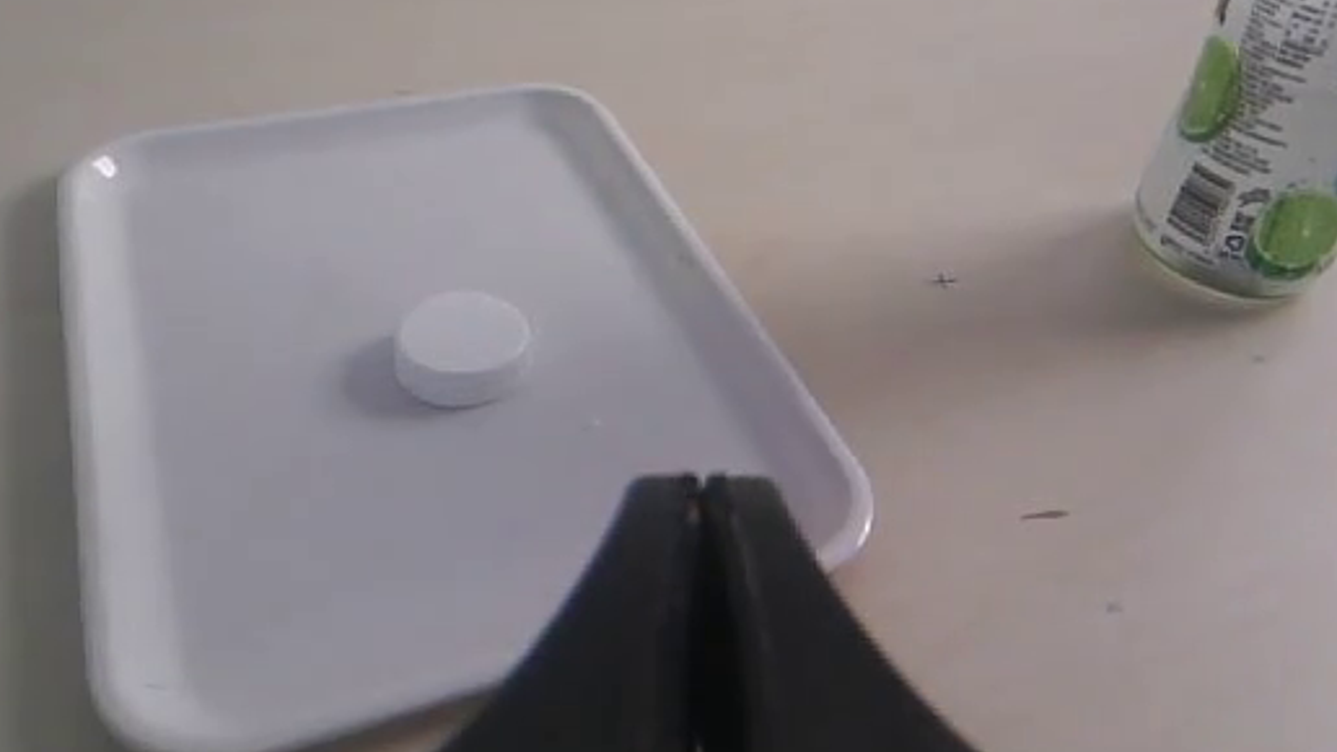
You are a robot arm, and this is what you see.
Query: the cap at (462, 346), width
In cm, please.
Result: Approximately 3.9 centimeters.
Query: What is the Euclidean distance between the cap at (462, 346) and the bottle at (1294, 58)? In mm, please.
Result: Approximately 269 millimeters.
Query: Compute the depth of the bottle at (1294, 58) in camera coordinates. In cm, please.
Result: Approximately 39.6 centimeters.
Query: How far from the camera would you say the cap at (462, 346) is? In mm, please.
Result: Approximately 379 millimeters.
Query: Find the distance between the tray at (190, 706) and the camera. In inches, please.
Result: Approximately 11.5 inches.
